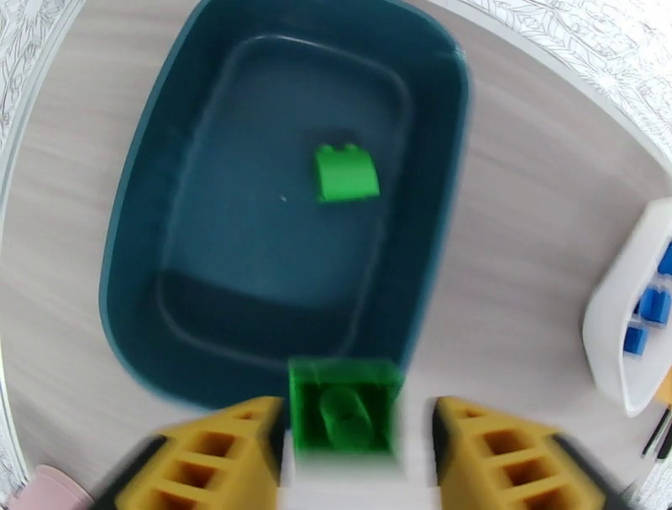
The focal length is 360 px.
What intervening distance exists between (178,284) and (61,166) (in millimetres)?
133

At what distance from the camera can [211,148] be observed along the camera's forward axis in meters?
0.20

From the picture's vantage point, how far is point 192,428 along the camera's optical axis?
66 millimetres

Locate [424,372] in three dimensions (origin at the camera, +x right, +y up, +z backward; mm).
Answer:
(56, -92, -244)

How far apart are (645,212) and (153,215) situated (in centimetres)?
47.5

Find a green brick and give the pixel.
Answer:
[343, 408]

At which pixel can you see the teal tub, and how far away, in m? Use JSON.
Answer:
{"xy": [134, 252], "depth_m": 0.165}

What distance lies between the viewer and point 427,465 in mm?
251

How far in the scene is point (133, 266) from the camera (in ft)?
0.55

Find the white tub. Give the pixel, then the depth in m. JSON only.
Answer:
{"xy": [617, 336], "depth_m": 0.219}

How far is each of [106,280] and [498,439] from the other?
6.75 inches

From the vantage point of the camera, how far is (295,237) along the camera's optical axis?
8.60 inches

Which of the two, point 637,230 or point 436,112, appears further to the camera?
point 637,230

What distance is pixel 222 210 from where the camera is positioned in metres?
0.21

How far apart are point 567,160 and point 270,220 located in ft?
0.86

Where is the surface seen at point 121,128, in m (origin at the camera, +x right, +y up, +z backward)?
(-0.156, 0.081, -0.192)

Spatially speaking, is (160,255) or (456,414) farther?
(160,255)

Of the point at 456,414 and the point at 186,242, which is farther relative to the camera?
the point at 186,242

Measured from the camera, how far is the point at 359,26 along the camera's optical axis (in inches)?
7.20

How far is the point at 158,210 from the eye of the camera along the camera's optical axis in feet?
0.60
